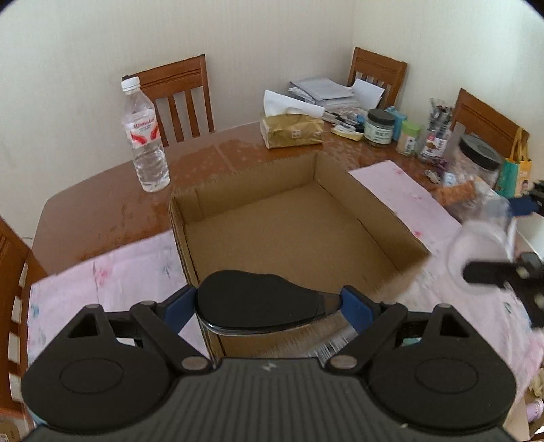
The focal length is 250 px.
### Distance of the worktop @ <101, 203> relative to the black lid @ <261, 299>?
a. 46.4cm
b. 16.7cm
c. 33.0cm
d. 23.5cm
a. 46.4cm

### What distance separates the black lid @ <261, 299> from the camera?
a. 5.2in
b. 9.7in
a. 5.2in

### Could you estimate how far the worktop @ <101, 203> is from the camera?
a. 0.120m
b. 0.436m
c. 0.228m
b. 0.436m

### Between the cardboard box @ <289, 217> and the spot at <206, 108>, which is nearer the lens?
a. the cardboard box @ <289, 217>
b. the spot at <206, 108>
a. the cardboard box @ <289, 217>

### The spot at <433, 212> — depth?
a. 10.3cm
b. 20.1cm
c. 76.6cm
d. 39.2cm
d. 39.2cm

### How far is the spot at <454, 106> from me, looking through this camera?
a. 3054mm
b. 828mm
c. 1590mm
b. 828mm

